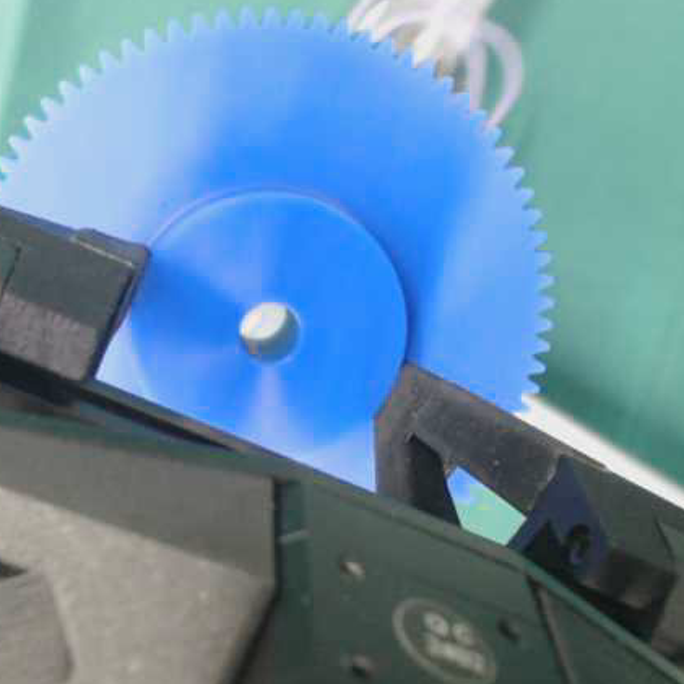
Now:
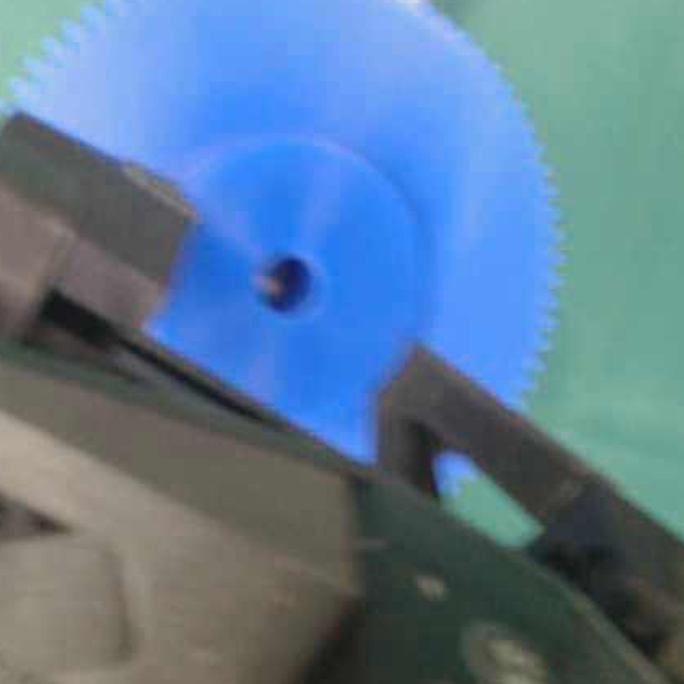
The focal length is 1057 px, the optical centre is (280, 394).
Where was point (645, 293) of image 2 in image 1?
out of view
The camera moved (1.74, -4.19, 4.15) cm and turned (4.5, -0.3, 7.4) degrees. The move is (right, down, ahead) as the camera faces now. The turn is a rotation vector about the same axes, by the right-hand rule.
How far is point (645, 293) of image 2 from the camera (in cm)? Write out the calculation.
Match in image 1: out of view, so can't triangulate
Depth by eye ≈ 29.5 cm
